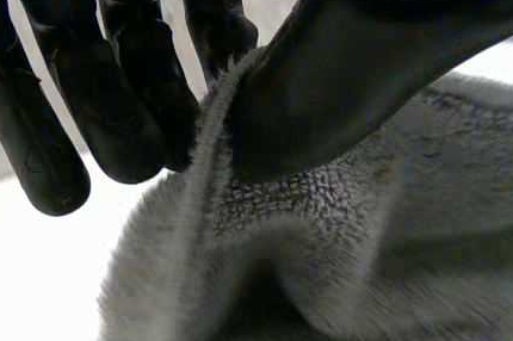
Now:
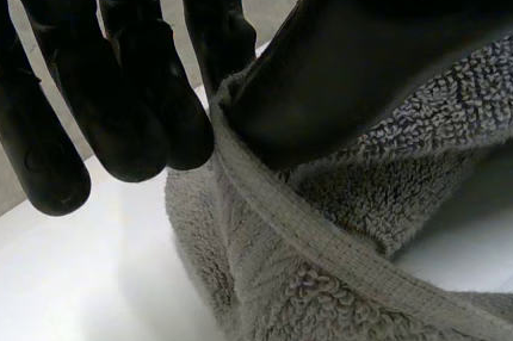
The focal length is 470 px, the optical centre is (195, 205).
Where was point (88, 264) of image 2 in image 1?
out of view
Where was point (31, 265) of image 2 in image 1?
out of view
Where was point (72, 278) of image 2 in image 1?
out of view
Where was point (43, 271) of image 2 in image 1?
out of view
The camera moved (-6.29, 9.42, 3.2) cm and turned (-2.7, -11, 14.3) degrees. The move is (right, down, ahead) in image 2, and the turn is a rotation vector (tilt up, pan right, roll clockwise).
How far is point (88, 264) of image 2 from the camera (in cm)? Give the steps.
In image 1: out of view, so can't triangulate
Depth ≈ 37.0 cm
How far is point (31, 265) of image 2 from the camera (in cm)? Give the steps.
In image 1: out of view, so can't triangulate
Depth ≈ 42.7 cm
